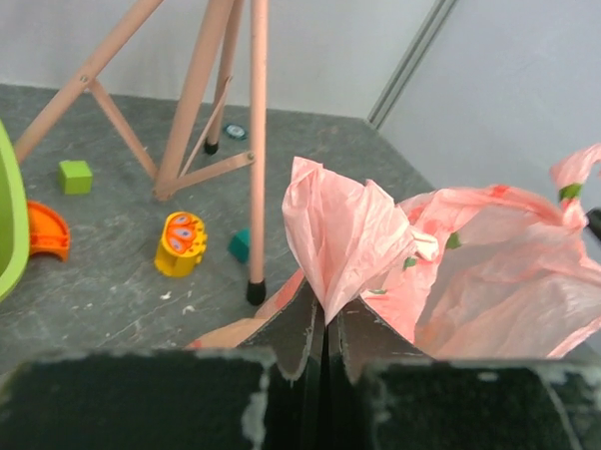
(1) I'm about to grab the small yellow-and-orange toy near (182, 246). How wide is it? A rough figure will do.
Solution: about 4 centimeters
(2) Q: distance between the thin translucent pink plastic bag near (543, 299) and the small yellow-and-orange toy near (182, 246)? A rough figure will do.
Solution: about 32 centimeters
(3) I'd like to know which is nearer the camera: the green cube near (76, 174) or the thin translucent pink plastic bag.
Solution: the thin translucent pink plastic bag
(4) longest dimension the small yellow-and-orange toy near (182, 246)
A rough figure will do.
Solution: about 7 centimeters
